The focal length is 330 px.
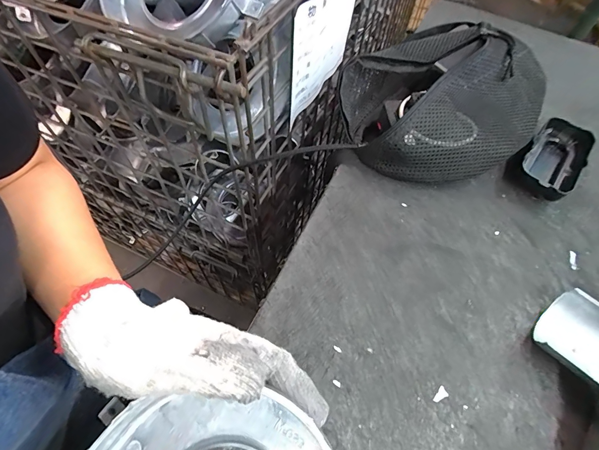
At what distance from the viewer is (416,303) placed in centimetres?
28.3

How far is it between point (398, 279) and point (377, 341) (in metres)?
0.059

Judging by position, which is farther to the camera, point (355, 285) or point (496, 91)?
point (496, 91)

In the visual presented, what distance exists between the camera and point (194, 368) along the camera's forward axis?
6.80 inches

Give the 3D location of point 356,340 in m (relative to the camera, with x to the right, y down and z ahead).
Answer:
(0.045, 0.092, 0.265)

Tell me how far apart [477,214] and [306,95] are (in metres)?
0.294

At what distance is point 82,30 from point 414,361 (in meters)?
0.435

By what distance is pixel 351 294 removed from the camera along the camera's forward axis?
28.3cm

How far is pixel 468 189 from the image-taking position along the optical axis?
34.5cm

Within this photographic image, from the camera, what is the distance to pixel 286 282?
11.21 inches

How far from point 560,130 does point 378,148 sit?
218 millimetres

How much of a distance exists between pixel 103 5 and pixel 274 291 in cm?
32.3

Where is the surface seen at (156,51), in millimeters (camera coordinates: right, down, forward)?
(-130, -156, 302)

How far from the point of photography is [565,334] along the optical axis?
0.879 feet

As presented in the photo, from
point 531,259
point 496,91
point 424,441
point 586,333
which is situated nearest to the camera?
point 424,441

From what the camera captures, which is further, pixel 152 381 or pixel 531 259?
pixel 531 259

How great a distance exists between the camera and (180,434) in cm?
20.8

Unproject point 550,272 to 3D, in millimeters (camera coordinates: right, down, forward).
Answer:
(227, 43, 302)

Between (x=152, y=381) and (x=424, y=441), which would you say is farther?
(x=424, y=441)

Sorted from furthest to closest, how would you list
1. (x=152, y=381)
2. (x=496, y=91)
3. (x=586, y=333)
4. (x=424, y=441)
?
1. (x=496, y=91)
2. (x=586, y=333)
3. (x=424, y=441)
4. (x=152, y=381)

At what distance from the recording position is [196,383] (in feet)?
0.562

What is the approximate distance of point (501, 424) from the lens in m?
0.243

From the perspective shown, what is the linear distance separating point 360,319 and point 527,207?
214 millimetres
